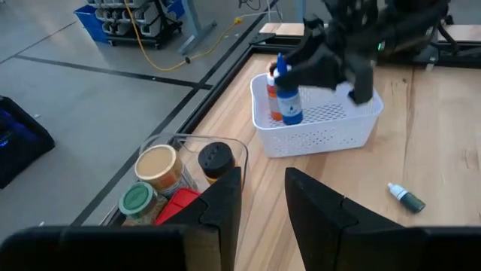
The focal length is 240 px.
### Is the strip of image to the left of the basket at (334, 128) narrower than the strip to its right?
no

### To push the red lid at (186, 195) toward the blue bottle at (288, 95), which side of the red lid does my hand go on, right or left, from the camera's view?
left

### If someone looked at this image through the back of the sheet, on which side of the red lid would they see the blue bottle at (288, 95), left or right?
left

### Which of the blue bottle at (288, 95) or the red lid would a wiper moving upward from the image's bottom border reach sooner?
the red lid

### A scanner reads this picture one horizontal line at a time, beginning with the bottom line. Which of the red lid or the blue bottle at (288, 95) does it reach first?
the red lid

